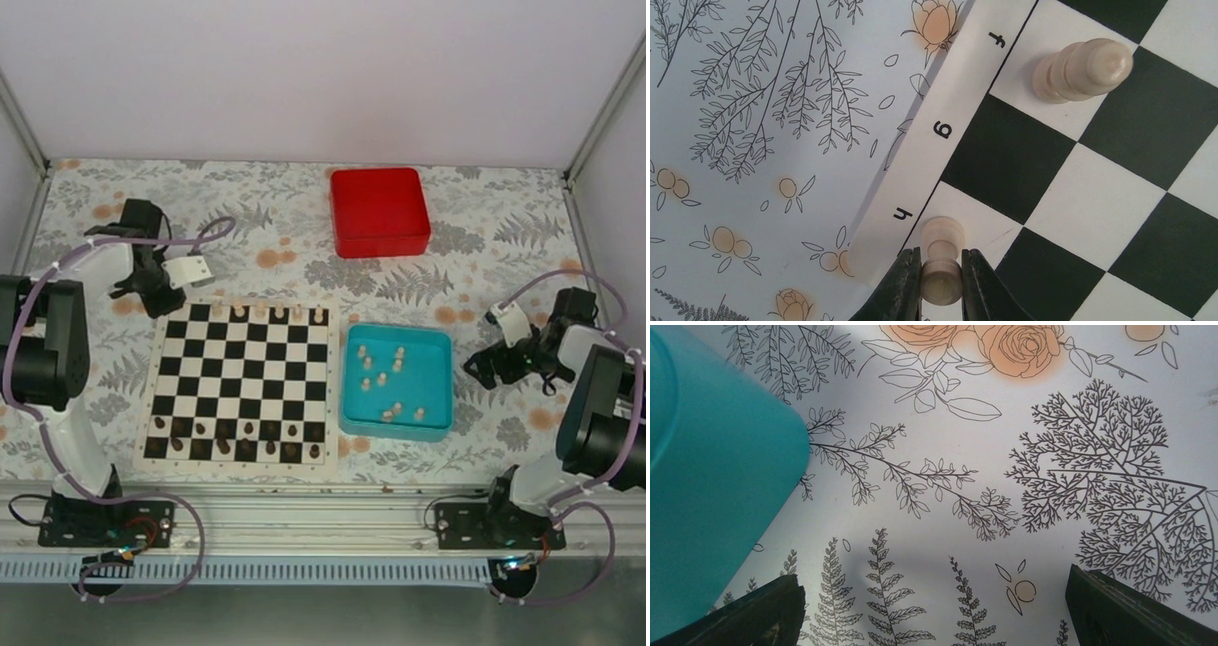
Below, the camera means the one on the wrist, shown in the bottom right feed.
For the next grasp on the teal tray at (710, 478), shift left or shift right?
Left

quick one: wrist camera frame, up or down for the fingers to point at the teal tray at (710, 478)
Up

